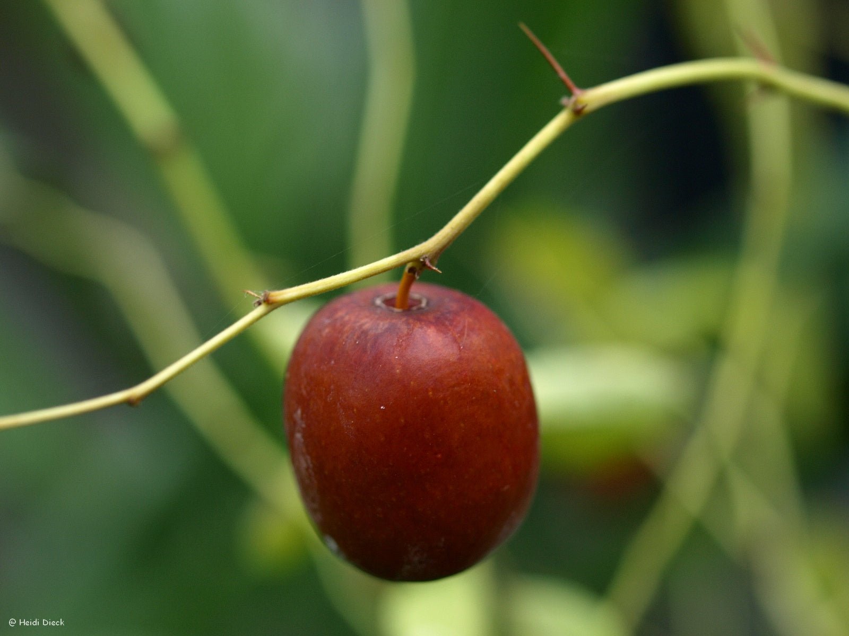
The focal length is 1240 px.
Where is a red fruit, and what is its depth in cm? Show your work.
Location: (410, 431)
Opposite edges: (384, 286), (438, 576)
Apparent size = √((438 - 384)² + (576 - 286)²) = 295 px
Physical size ≈ 2.3 cm
Depth = focal length × physical size / apparent size = 1240 × 2.3 / 295 = 9.7 cm
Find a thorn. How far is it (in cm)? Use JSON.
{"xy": [552, 61], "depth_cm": 9.7}
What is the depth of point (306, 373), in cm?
9.9
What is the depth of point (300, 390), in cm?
10.0
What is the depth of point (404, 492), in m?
0.10
